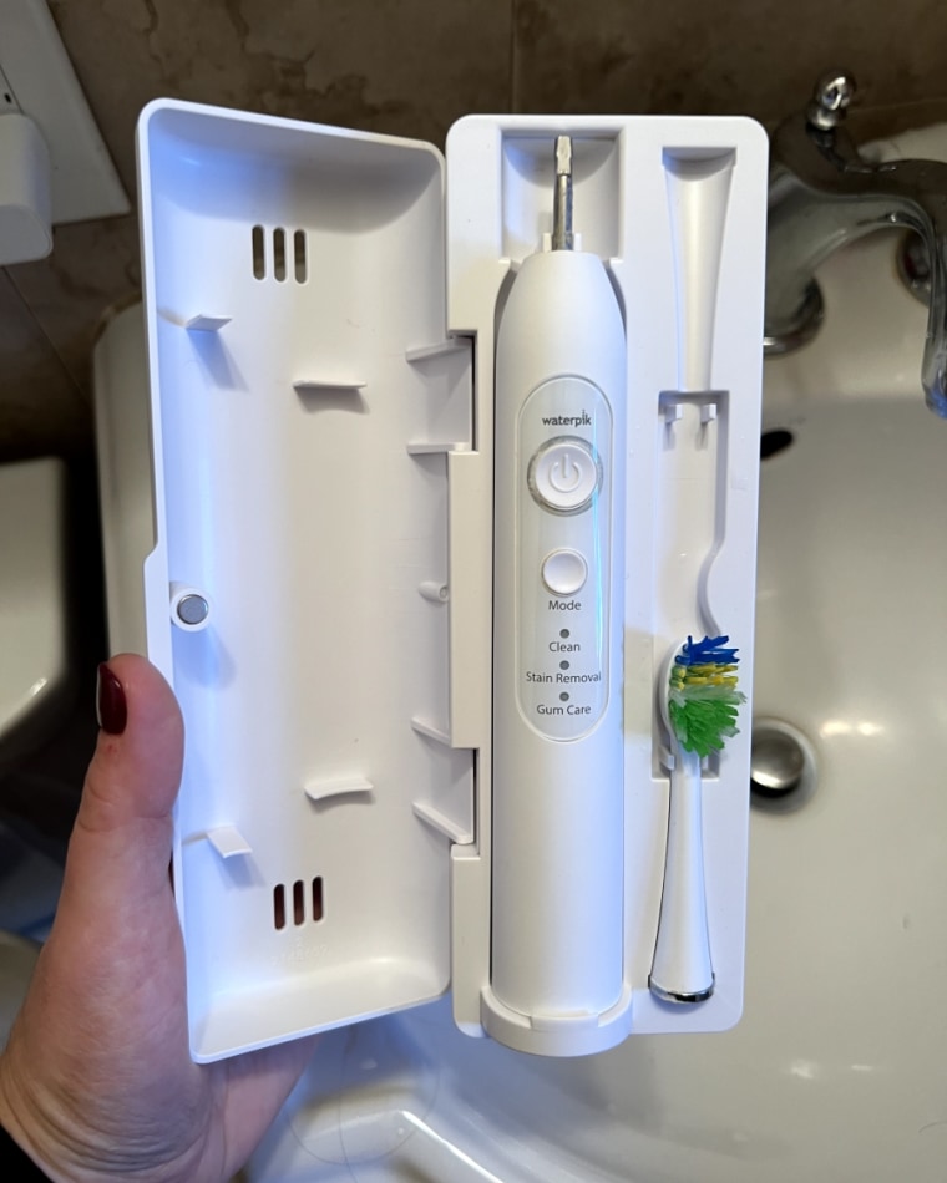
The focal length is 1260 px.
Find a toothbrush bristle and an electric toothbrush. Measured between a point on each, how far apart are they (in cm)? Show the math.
Toothbrush bristle: pixel (704, 695), depth ≈ 29.2 cm
Electric toothbrush: pixel (558, 634), depth ≈ 28.6 cm
Offset across the image ≈ 3.7 cm
Depth offset = 29.2 − 28.6 = 0.6 cm
Total distance = √(offset across the image² + depth offset²) = √(3.7² + 0.6²) = 3.7 cm
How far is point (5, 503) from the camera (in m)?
0.394
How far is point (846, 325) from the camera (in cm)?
36.9
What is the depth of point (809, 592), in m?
0.387
